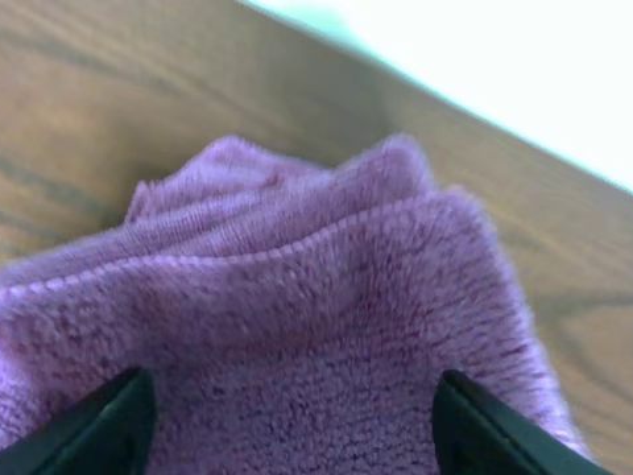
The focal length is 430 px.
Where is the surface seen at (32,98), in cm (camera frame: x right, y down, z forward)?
(-12.4, -6.1, 17.8)

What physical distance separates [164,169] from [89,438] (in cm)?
14.7

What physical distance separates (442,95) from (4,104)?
229 millimetres

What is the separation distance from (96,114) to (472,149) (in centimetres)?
20.8

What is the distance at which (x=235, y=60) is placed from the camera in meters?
0.216

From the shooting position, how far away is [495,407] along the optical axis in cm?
7.5

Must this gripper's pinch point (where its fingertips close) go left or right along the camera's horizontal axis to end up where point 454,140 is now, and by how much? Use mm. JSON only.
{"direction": "right", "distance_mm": 89}

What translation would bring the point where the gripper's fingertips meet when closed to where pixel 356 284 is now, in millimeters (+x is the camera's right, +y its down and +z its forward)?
(19, -20, 33)

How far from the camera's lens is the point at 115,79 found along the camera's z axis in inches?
7.57

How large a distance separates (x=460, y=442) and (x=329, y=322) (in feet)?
0.175

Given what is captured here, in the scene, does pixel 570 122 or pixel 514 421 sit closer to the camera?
pixel 514 421

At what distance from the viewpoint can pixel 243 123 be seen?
0.212m

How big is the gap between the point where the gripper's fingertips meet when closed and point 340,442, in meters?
0.039

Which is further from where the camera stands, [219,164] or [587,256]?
[587,256]

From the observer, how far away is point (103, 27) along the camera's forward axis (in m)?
0.194

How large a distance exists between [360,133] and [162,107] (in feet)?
0.341

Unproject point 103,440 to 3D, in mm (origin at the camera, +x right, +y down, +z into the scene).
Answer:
(-37, 35, 71)

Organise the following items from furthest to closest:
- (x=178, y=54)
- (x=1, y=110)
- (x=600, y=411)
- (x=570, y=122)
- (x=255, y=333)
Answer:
(x=570, y=122)
(x=600, y=411)
(x=178, y=54)
(x=1, y=110)
(x=255, y=333)

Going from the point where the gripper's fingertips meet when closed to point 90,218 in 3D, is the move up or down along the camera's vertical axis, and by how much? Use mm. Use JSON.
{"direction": "up", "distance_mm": 42}

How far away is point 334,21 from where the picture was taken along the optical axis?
244 millimetres

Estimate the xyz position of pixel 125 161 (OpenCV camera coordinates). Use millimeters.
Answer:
(-86, -34, 188)

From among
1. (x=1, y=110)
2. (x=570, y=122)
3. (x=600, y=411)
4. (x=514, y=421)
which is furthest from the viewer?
(x=570, y=122)

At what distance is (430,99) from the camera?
0.259 meters

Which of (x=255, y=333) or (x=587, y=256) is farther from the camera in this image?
(x=587, y=256)

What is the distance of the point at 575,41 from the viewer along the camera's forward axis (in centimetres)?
25.9

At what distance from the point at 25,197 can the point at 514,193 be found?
263mm

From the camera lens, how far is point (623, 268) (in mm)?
292
